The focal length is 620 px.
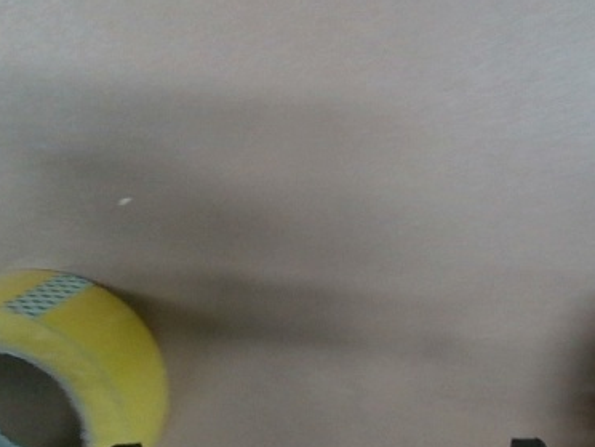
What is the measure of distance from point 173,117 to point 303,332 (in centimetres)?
10.6

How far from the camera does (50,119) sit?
26.7 centimetres

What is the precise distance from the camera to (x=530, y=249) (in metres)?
0.254

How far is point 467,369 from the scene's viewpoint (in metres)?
0.267

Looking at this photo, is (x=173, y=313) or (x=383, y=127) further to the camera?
(x=173, y=313)

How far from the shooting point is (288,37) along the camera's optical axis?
24.9cm

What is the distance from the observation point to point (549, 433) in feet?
0.879

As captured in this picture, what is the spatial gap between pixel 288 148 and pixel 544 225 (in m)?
0.112

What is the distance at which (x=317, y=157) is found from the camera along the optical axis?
25.7cm

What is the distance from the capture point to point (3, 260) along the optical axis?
0.928 ft

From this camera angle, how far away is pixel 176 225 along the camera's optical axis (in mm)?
270

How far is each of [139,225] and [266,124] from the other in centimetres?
7.0

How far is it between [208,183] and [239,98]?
0.038 metres

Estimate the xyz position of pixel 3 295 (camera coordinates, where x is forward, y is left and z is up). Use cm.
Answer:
(25.0, 11.1, -2.8)

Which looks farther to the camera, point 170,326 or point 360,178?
point 170,326

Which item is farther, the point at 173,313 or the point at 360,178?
the point at 173,313

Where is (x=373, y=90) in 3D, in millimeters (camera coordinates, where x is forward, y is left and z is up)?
(249, -31, 54)

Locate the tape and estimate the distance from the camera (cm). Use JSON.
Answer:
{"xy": [5, 402], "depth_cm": 29.4}
